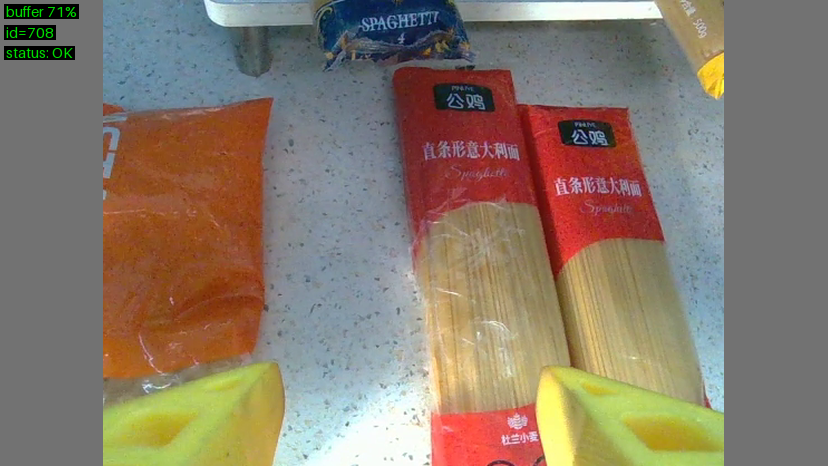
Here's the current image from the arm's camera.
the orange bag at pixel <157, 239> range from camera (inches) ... 8
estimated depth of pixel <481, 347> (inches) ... 9
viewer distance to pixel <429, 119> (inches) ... 11
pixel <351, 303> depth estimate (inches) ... 10
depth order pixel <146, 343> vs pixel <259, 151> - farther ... pixel <259, 151>
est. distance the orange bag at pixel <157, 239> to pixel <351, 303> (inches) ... 4
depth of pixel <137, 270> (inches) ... 7
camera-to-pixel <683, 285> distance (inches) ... 12
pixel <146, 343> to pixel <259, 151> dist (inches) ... 4
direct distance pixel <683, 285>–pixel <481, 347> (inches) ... 7
